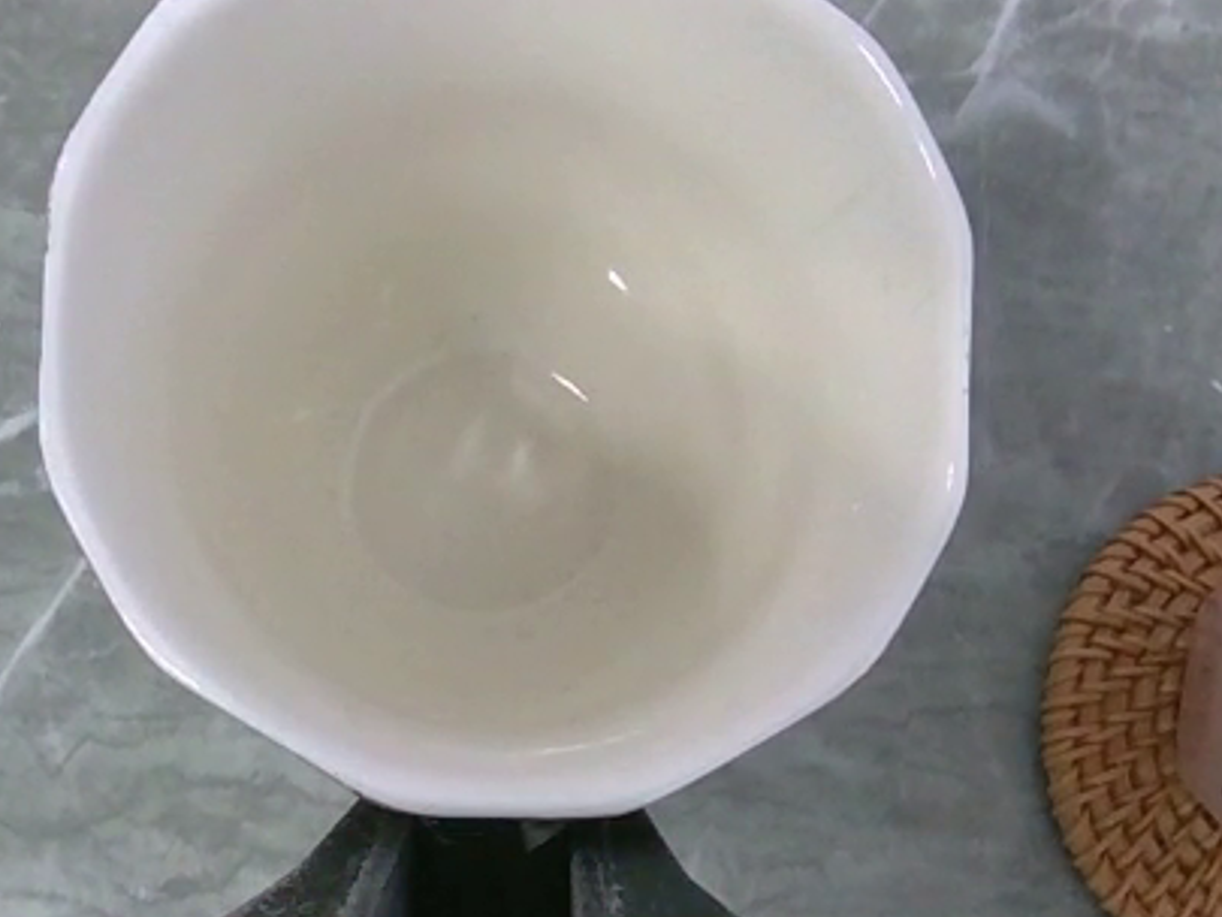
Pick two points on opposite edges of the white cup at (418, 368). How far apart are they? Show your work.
Physical size: about 8.0 cm
Edge pixels: (43, 368), (967, 368)
Apparent size = 967 - 43 = 924 px
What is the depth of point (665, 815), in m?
0.23
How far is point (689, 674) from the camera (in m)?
0.13
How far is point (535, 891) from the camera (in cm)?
10.2
